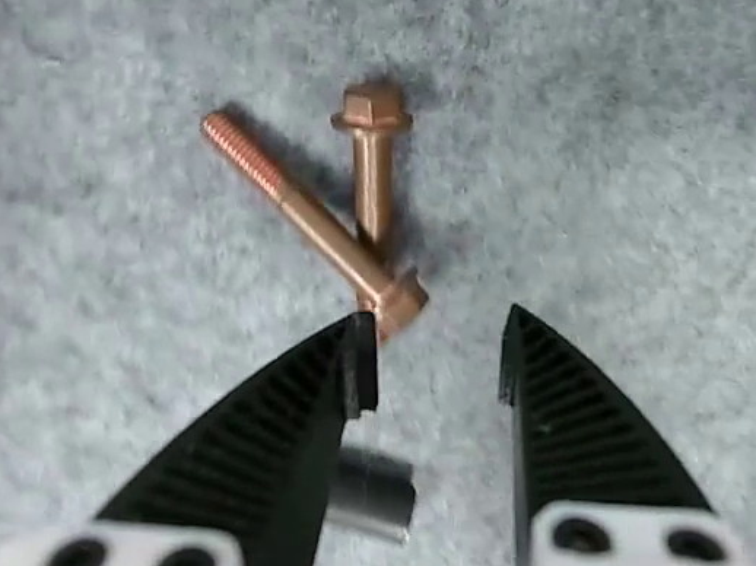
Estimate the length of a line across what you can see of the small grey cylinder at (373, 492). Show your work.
Real span: about 2.4 cm
Edges: (364, 532), (383, 454)
Apparent span = sqrt((383 - 364)^2 + (532 - 454)^2) = 80 px
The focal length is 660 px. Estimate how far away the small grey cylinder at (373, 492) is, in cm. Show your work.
Depth = focal length * real span / apparent span = 660 * 2.4 / 80 = 19.8 cm
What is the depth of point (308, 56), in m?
0.166
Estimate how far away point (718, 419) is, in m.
0.199
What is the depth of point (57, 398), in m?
0.205
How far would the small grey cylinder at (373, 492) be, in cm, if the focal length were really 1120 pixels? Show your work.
Depth = focal length * real span / apparent span = 1120 * 2.4 / 80 = 33.6 cm
